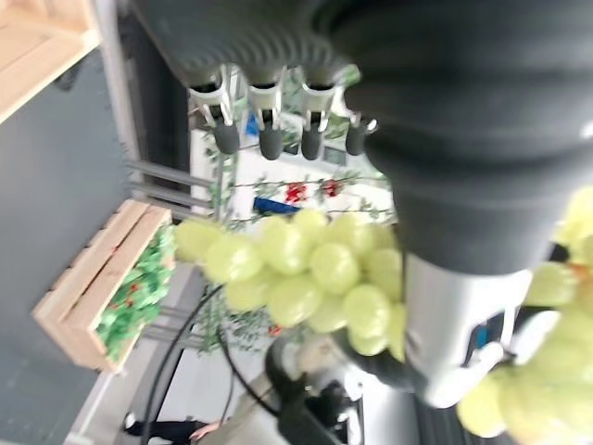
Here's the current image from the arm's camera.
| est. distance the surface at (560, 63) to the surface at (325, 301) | 8.8 cm. |
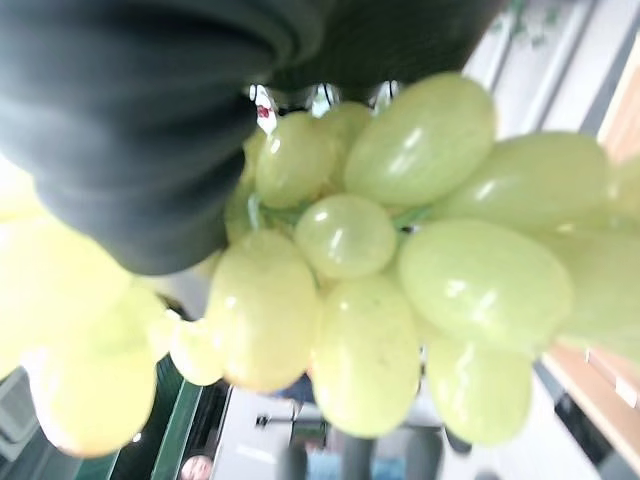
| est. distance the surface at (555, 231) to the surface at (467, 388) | 3.8 cm. |
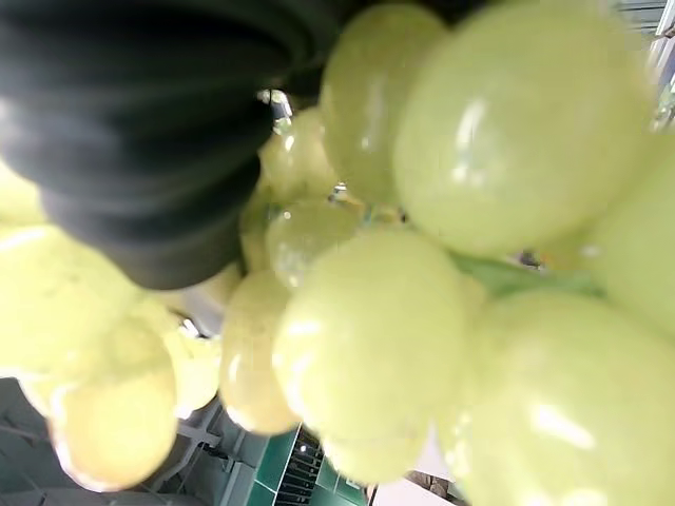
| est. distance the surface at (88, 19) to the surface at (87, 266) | 5.9 cm. |
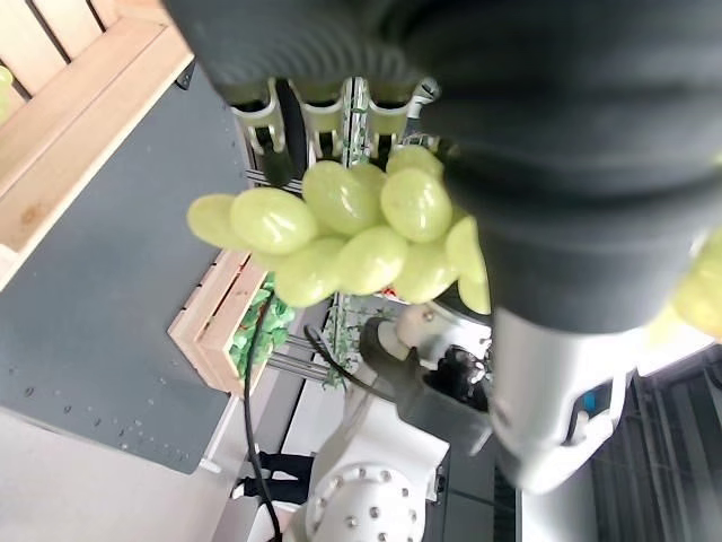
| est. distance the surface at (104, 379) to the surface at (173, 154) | 36.7 cm. |
